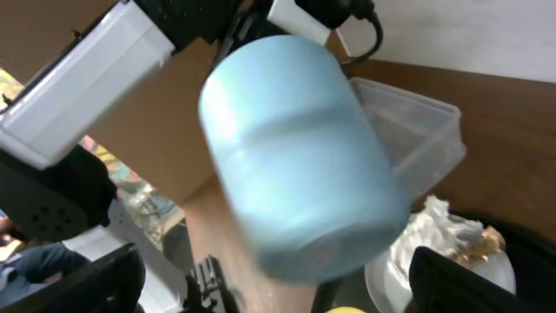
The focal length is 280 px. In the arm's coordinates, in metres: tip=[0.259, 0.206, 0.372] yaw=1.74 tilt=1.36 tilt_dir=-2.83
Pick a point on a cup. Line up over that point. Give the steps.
Cup: at (295, 156)
Where the gripper would land: below the image
Offset right in the image ≈ 0.014 m
Offset up in the image ≈ 0.039 m
Image right, in the arm's axes = (cos(yaw), sin(yaw)) = (cos(1.74), sin(1.74)) = (-0.168, 0.986)
Image up, in the arm's axes = (-sin(yaw), cos(yaw)) = (-0.986, -0.168)
Move = offset right × image right + offset up × image up = 0.014 × (-0.168, 0.986) + 0.039 × (-0.986, -0.168) = (-0.041, 0.007) m
Goal = tip + move = (0.259, 0.206) + (-0.041, 0.007) = (0.218, 0.213) m
Distance to move = √((-0.041)² + 0.007²) = 0.042 m
Already lined up (within 0.02 m)? 0.042 ≥ 0.02, so no
